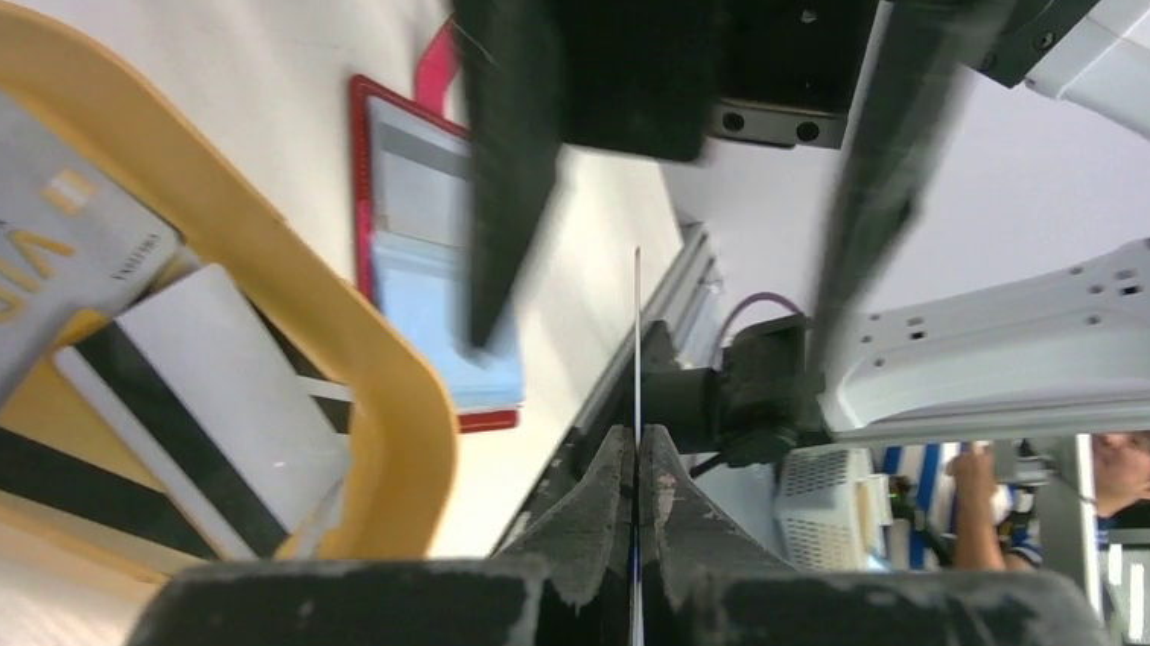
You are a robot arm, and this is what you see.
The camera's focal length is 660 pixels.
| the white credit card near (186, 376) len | 91 millimeters |
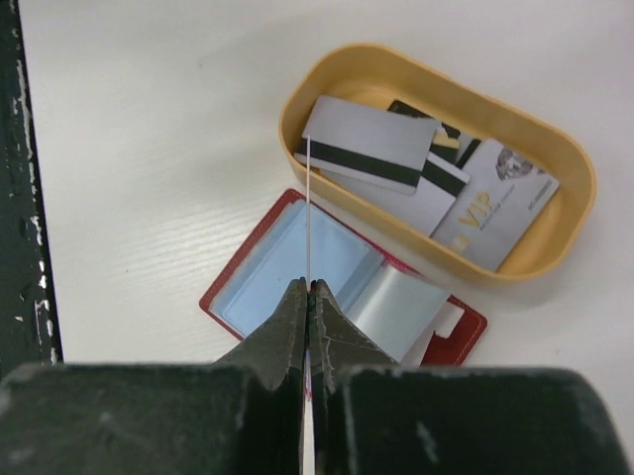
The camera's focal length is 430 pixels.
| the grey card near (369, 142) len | 85 millimeters |
